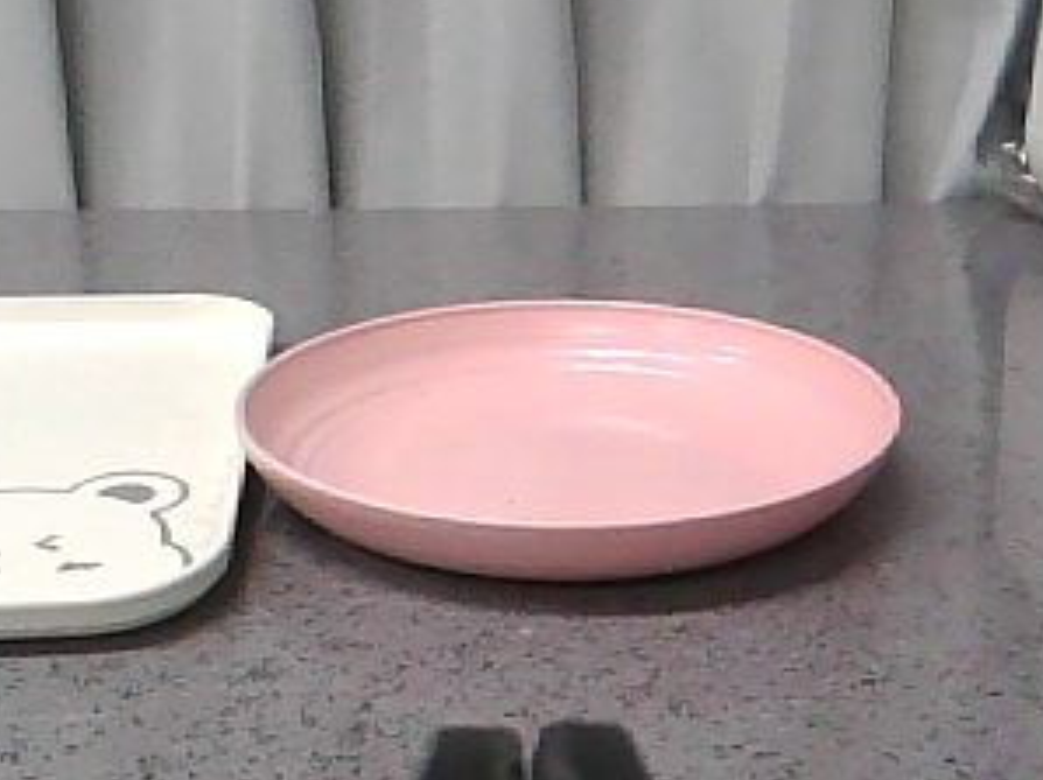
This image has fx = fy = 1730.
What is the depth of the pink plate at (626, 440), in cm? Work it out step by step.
Real size ~ 18.8 cm
Edge pixels: (246, 440), (890, 440)
Size in the image = 890 - 246 = 644 px
Distance from the camera = focal length * real size / size in the image = 1730 * 18.8 / 644 = 50.5 cm
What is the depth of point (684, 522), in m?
0.434
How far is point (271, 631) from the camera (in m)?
0.436
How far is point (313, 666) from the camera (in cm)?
42.1
